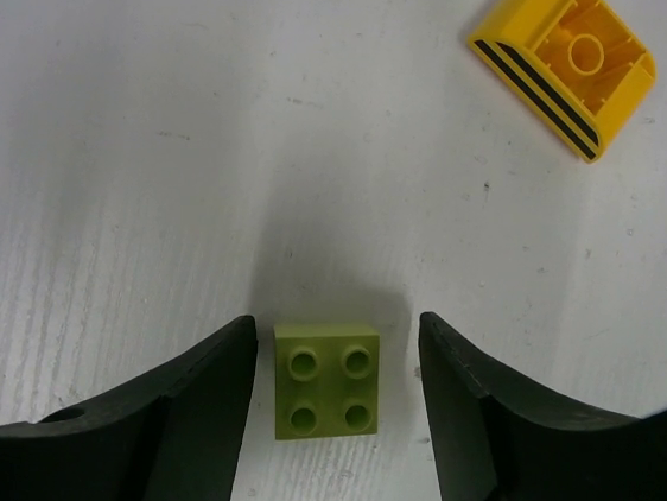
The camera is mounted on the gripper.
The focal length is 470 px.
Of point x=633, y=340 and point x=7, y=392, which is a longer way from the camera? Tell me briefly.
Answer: Of the two, point x=633, y=340 and point x=7, y=392, the farther is point x=633, y=340.
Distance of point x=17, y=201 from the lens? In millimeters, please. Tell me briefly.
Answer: The estimated depth of point x=17, y=201 from the camera is 143 mm.
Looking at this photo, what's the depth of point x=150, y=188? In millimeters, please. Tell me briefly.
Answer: The distance between the lens and point x=150, y=188 is 148 mm.
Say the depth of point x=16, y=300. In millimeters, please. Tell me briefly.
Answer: The camera sees point x=16, y=300 at a depth of 143 mm.
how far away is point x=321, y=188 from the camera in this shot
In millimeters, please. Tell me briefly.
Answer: Along the camera's viewing axis, point x=321, y=188 is 156 mm out.
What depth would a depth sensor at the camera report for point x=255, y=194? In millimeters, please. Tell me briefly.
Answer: From the viewpoint of this photo, point x=255, y=194 is 153 mm away.
